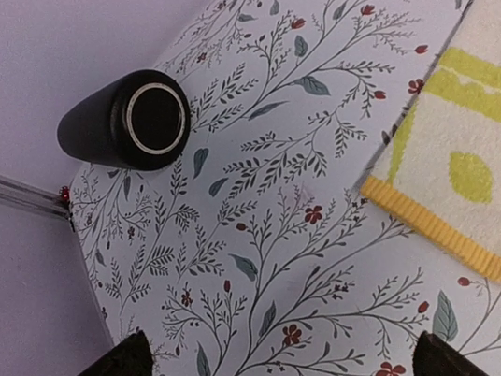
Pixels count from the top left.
**Would the black cylinder at [133, 123] be on the left or right hand side of a person looking over the camera's shoulder?**
left

**The towel at [474, 170] lands on which side, left or right, if the image is flipped top-to-bottom?**
right

